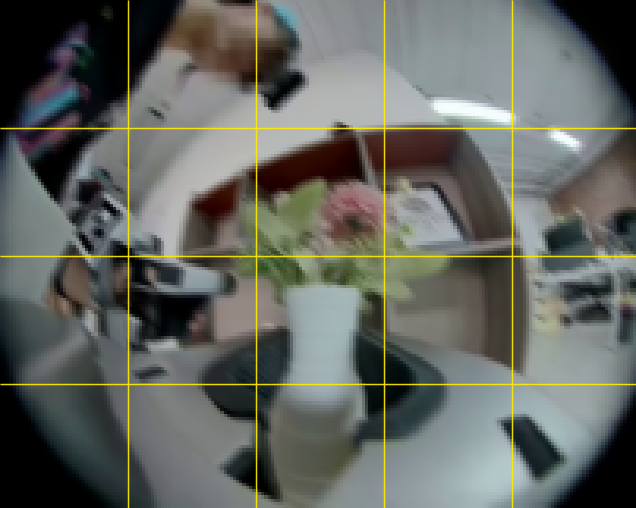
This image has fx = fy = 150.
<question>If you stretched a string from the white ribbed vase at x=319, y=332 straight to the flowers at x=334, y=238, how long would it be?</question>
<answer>Around 6.6 cm, point to point.</answer>
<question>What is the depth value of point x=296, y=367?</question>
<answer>Maybe 9.1 cm.</answer>
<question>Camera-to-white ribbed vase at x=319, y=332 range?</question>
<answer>Depth: 9.4 cm.</answer>
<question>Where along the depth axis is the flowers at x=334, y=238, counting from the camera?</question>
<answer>Somewhere near 10.8 cm.</answer>
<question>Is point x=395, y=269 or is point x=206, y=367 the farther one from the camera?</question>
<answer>My answer is point x=395, y=269.</answer>
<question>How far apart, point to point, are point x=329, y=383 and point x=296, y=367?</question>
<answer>That's roughly 2.5 cm.</answer>
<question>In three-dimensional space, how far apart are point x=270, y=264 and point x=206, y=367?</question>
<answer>Roughly 8.0 cm in a straight line.</answer>
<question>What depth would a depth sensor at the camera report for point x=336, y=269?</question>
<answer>Roughly 10.8 cm from the viewpoint.</answer>
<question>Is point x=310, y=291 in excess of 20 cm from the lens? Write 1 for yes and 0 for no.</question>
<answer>0</answer>
